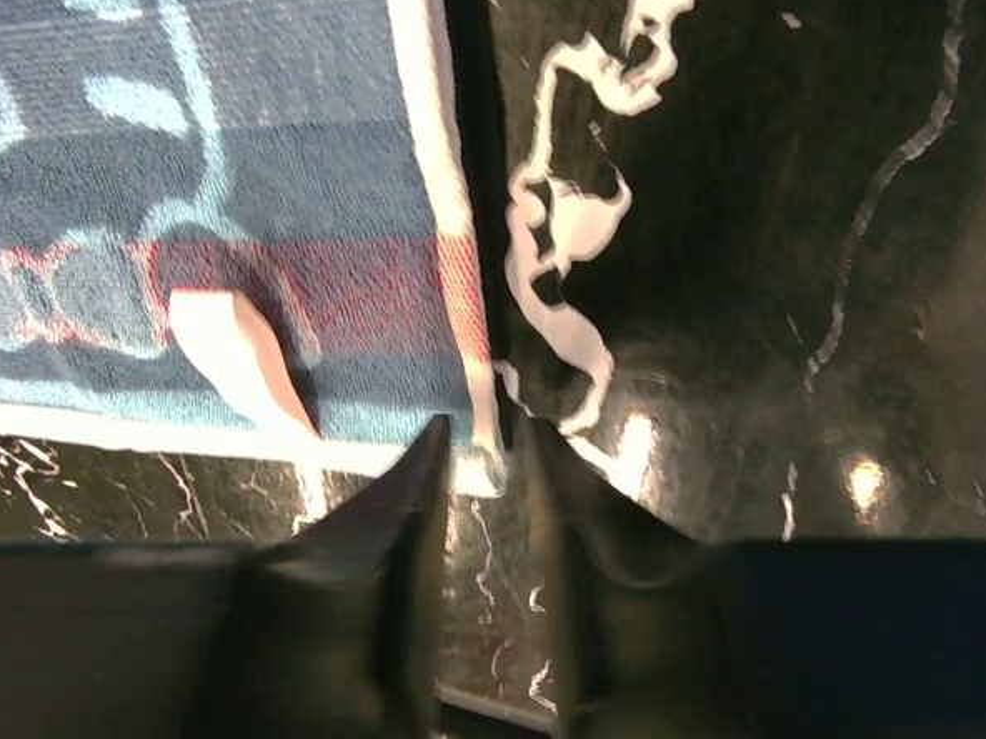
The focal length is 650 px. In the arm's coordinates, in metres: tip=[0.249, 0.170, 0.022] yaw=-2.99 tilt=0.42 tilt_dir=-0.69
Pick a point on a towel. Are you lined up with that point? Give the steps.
Towel: at (194, 114)
Where the gripper would land: (504, 402)
Error right in the picture ≈ -0.063 m
Error up in the picture ≈ 0.066 m
Picture right, in the arm's axes = (cos(yaw), sin(yaw)) = (cos(-2.99), sin(-2.99)) = (-0.989, -0.151)
Picture up, in the arm's axes = (-sin(yaw), cos(yaw)) = (0.151, -0.989)
Move = error right · picture right + error up · picture up = -0.063 · (-0.989, -0.151) + 0.066 · (0.151, -0.989) = (0.072, -0.056) m
New position = tip + move = (0.249, 0.170) + (0.072, -0.056) = (0.321, 0.114) m
Distance to move = √(0.072² + (-0.056)²) = 0.091 m
Lined up (within 0.02 m)? 0.091 ≥ 0.02, so no
